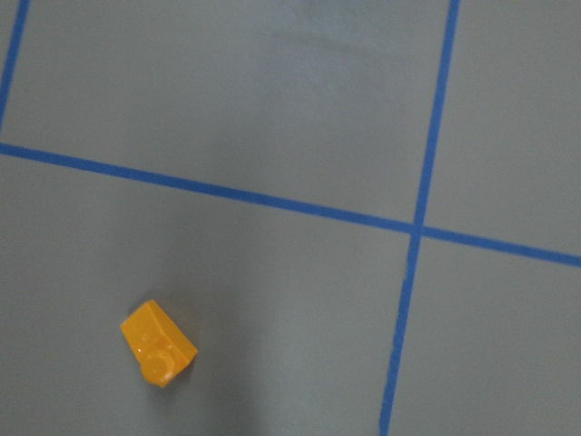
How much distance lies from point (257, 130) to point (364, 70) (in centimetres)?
11.7

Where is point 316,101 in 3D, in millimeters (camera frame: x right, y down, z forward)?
(23, -109, 397)

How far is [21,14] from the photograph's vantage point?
0.392 m

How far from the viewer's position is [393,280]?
38.9cm

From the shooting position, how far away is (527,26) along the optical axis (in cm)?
40.7

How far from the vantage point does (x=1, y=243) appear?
38.0 centimetres

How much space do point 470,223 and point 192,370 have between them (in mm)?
290

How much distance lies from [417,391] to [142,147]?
0.338 metres

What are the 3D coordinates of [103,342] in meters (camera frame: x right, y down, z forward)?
(-0.170, 0.114, 0.379)

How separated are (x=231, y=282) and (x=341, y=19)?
0.888 feet

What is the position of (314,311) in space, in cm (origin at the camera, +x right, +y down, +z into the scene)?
(2.1, 8.7, 38.6)

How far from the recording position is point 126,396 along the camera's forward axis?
37.7 centimetres

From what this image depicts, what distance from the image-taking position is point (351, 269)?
38.9cm

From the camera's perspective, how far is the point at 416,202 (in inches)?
15.52

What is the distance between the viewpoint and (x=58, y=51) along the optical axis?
0.391 metres

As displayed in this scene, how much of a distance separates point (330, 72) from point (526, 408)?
14.27 inches

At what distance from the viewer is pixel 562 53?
0.407 meters

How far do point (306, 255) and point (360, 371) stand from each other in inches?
4.60
